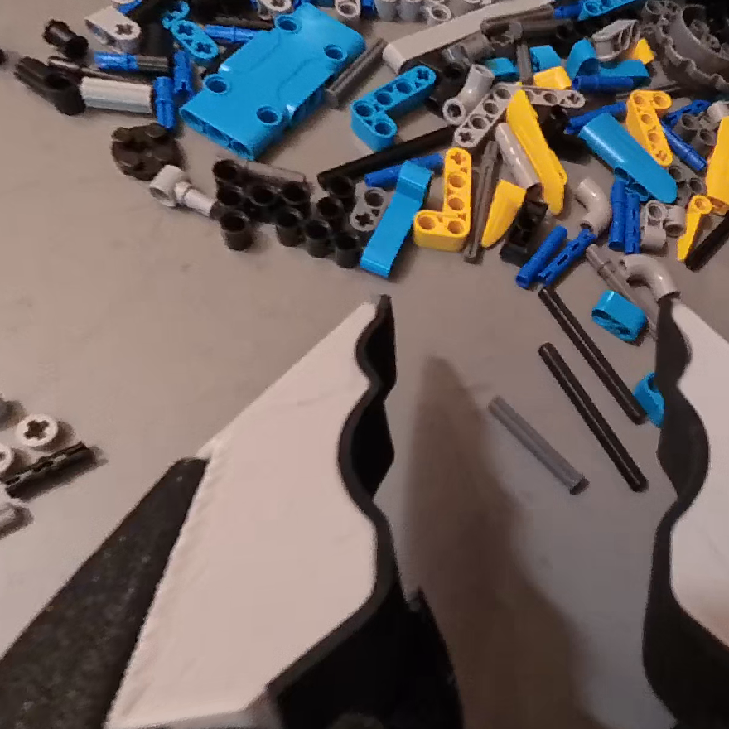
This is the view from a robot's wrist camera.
Is point <181, 355> in excess of 10 inches from the lens? Yes or no?
no
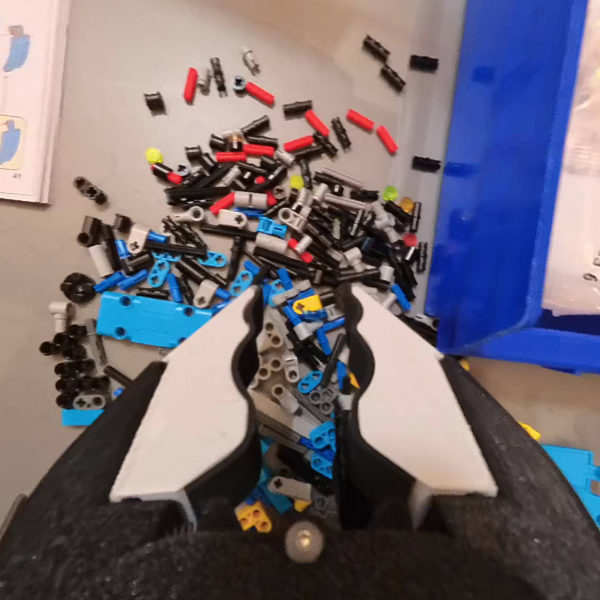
Is point <438, 449> in excess of 5.8 inches from the lens? Yes or no?
no
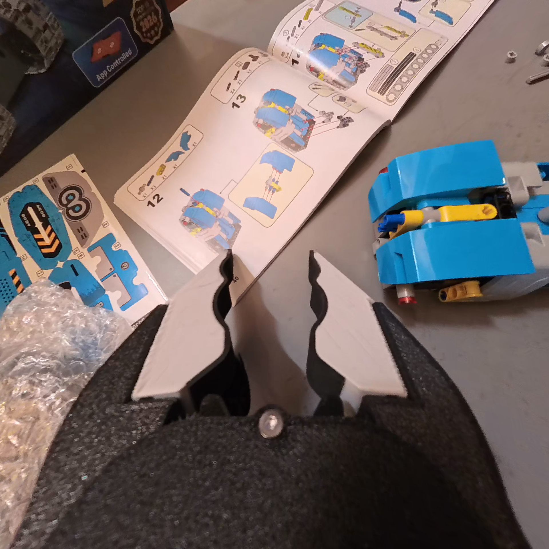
Is point <1, 256> in excess of 4 inches from the lens? Yes or no?
yes
